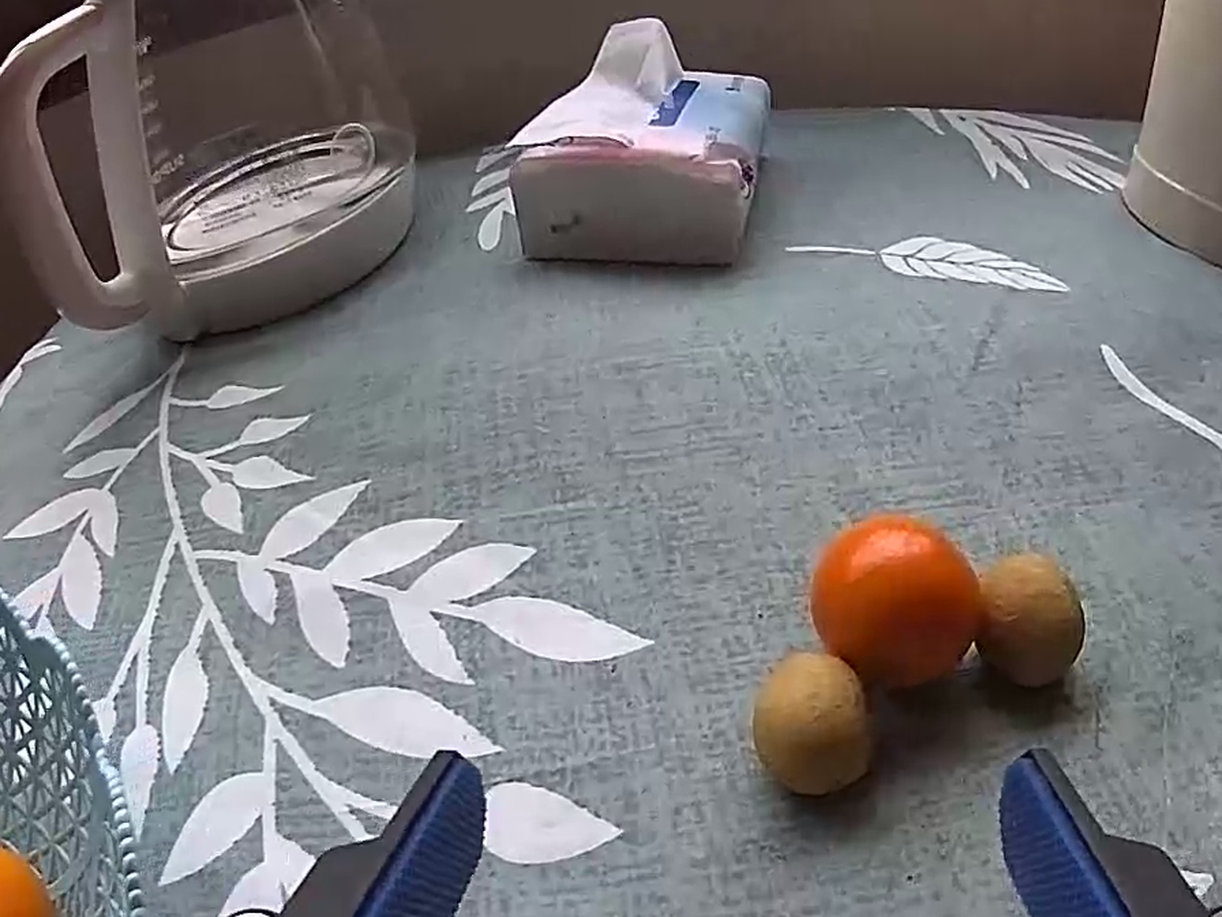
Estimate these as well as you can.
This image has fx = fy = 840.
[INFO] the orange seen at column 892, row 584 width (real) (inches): 1.4
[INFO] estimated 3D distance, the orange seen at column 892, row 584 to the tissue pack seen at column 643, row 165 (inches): 8.3
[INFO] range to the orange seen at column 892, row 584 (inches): 6.5
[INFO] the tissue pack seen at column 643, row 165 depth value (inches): 11.7
